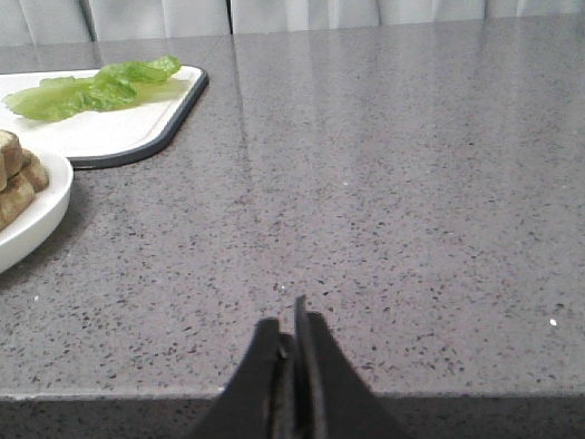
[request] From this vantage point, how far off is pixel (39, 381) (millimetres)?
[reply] 212 millimeters or so.
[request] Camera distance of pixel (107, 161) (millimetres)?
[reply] Approximately 380 millimeters.
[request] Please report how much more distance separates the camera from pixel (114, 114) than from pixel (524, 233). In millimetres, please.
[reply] 186 millimeters behind.
